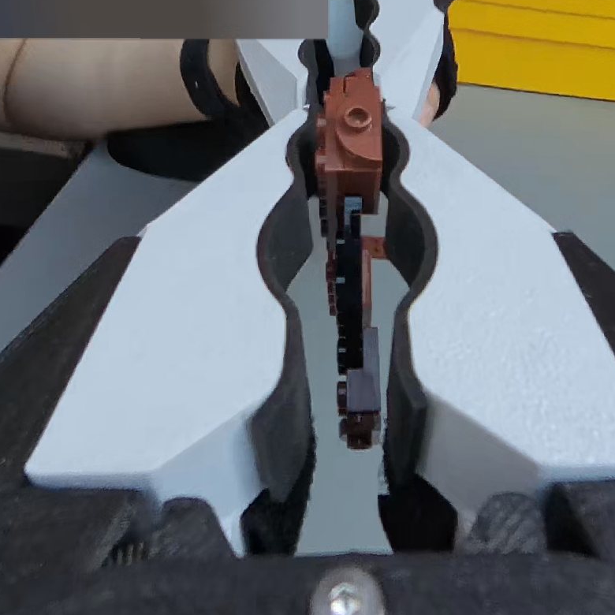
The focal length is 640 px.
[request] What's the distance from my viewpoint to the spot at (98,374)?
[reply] About 8.0 centimetres.
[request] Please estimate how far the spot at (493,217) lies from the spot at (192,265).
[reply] About 4.6 centimetres.
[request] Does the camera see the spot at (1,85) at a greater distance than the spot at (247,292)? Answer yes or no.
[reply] Yes.
